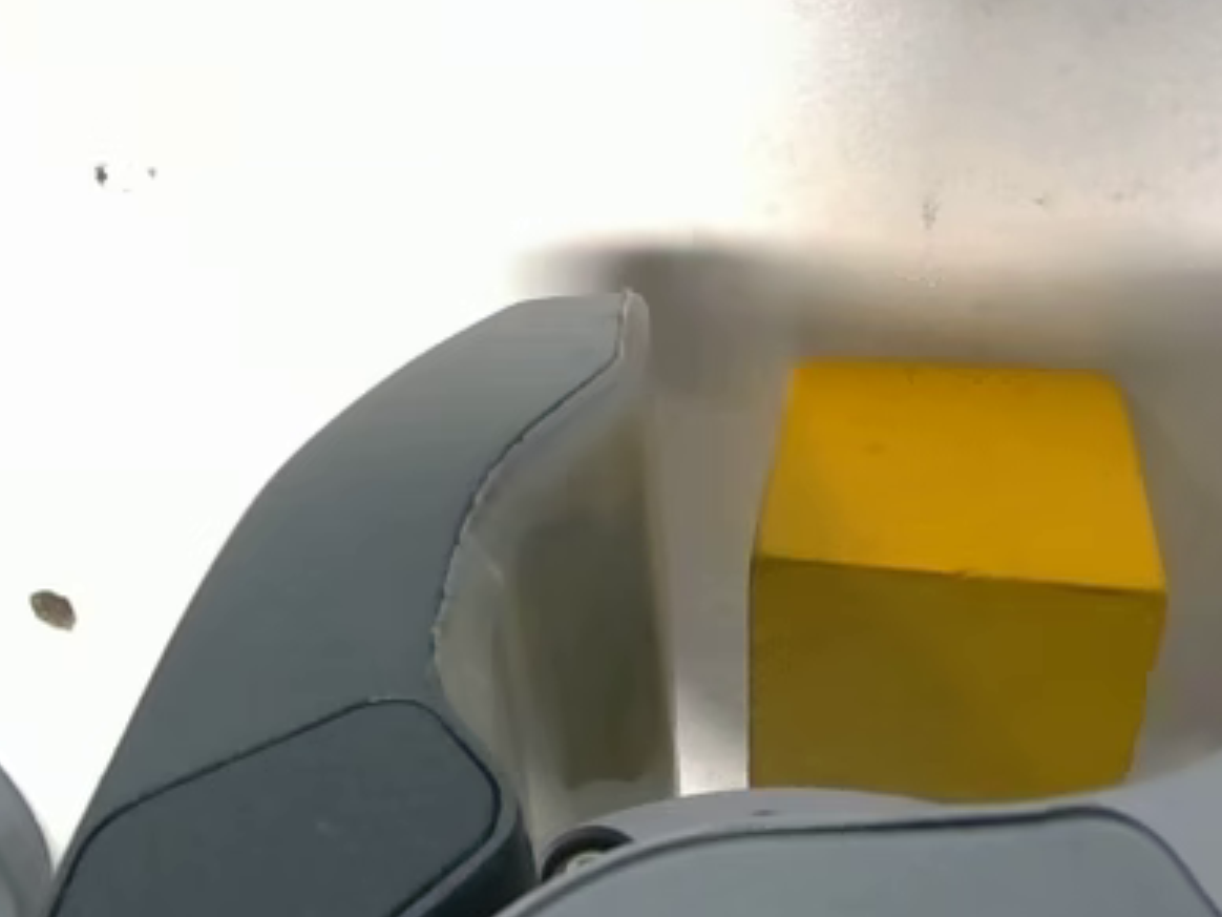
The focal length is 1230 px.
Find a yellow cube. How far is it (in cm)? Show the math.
Pixel: (962, 590)
Edge pixels: (754, 573), (1163, 593)
Apparent size = √((1163 − 754)² + (593 − 573)²) = 409 px
Physical size ≈ 3.9 cm
Depth = focal length × physical size / apparent size = 1230 × 3.9 / 409 = 11.7 cm
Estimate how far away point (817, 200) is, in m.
0.143
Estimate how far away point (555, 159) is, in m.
0.147
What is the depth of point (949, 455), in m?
0.135
